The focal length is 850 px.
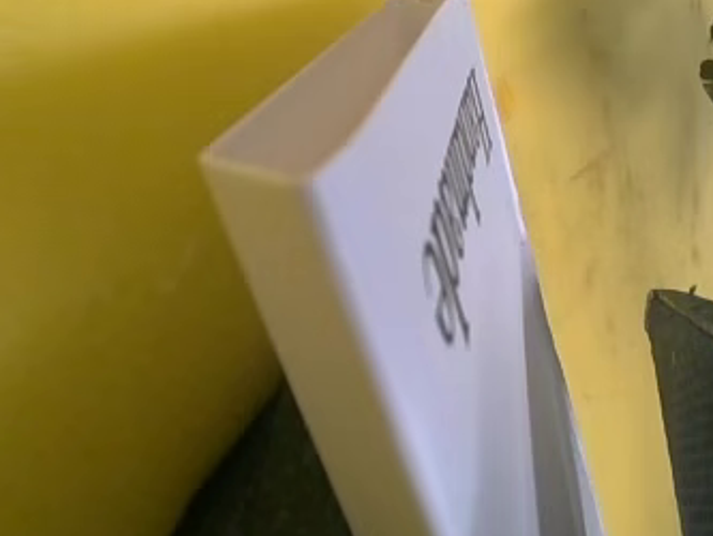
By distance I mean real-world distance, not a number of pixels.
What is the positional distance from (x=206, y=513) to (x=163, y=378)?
0.036 ft

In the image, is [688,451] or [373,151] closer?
[373,151]

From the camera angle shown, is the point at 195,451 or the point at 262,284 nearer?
the point at 262,284

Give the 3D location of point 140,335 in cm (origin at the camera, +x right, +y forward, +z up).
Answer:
(-1.6, 6.7, -0.5)

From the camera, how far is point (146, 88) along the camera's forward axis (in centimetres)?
6.9

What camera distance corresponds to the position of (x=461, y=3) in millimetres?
87

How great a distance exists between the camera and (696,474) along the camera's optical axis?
0.079 m

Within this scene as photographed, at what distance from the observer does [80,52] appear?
65mm

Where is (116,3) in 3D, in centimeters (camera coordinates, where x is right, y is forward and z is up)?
(-1.8, 6.7, 2.0)

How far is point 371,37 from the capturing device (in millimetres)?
69

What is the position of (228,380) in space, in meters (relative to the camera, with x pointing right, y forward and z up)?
(-0.011, 0.072, -0.009)

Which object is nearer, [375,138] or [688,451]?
[375,138]

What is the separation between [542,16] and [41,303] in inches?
4.08

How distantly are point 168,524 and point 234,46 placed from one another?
0.041m

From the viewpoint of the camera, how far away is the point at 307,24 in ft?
0.281

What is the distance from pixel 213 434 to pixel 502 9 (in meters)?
0.083

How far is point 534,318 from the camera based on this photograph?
0.086 metres

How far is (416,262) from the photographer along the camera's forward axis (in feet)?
0.184

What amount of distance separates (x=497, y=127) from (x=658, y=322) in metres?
0.028

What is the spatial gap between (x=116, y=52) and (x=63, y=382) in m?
0.025

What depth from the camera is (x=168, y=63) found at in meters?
0.071
